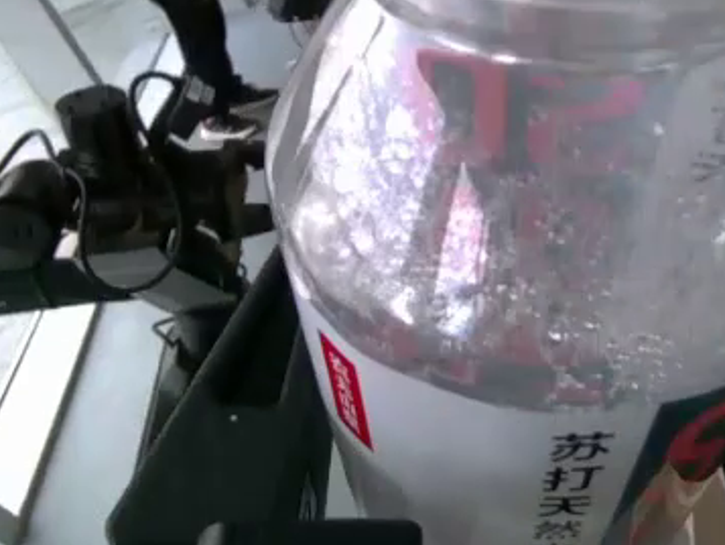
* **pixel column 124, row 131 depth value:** 0.6 m
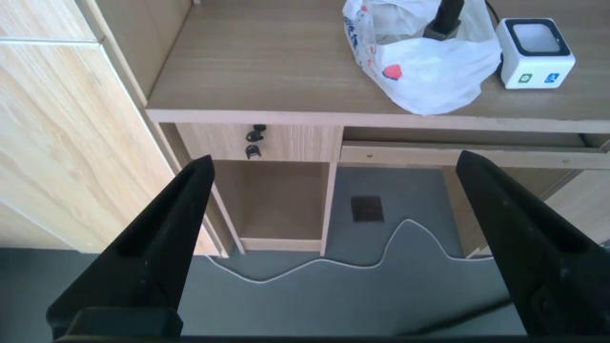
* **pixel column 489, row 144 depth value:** 0.6 m
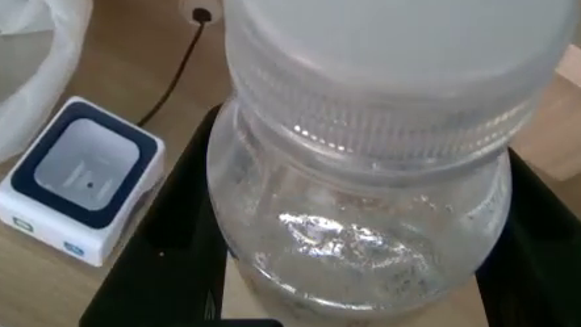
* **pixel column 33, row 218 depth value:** 0.3 m
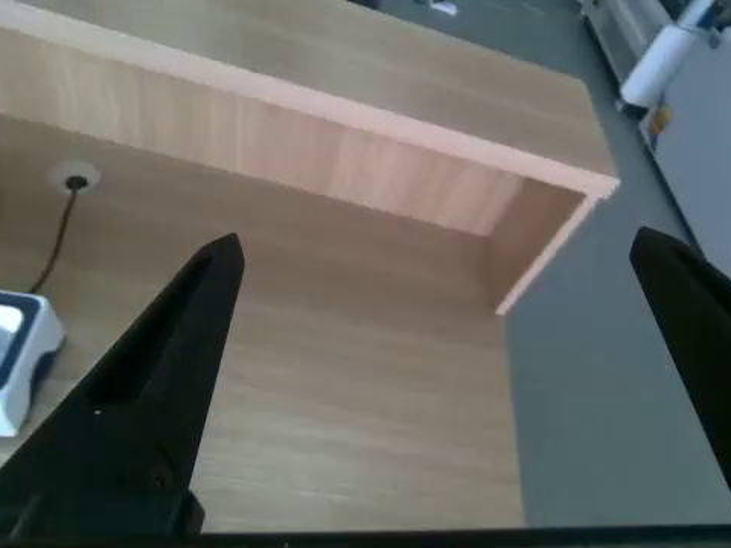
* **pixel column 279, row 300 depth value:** 0.6 m
